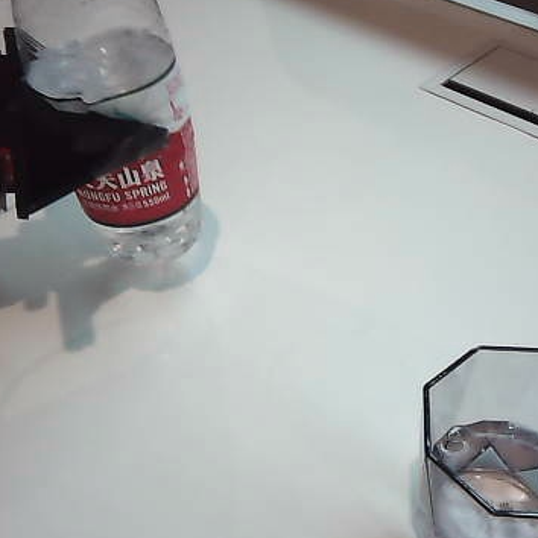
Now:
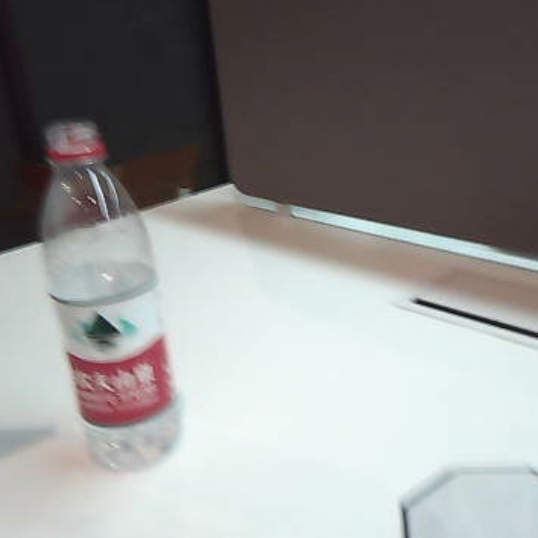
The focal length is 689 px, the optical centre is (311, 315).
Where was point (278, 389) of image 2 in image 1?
[297, 194]
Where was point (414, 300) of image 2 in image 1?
[445, 82]
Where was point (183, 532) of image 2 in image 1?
[206, 352]
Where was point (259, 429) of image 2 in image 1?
[277, 240]
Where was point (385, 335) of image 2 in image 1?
[411, 128]
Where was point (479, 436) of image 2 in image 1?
[500, 258]
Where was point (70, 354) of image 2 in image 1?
hidden
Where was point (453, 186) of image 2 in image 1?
out of view
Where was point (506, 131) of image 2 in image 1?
out of view
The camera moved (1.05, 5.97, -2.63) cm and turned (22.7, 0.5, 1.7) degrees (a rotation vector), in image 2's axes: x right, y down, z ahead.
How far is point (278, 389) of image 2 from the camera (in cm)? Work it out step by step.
Same point in image 1: (297, 194)
Lens distortion: small
Without the rotation = (297, 194) rotated by (-22.7, -0.5, -1.7) degrees = (291, 471)
Parallax in y = 471 - 389 = 82 px
Pixels from centre = 471 - 315 = 156 px
Depth = (focal length · move down - pixels from centre · move ahead) / parallax = (689 · 5.97 - 156 · (-2.63)) / 82 = (4113.33 - (-410.28)) / 82 = 4523.61 / 82 = 55.2 cm
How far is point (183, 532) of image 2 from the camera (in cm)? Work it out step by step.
Same point in image 1: (206, 352)
Lens distortion: small
Without the rotation = (206, 352) rotated by (-22.7, -0.5, -1.7) degrees = (194, 652)
Parallax in y = 652 - 532 = 120 px
Pixels from centre = 652 - 315 = 337 px
Depth = (focal length · move down - pixels from centre · move ahead) / parallax = (689 · 5.97 - 337 · (-2.63)) / 120 = (4113.33 - (-886.31)) / 120 = 4999.64 / 120 = 41.7 cm
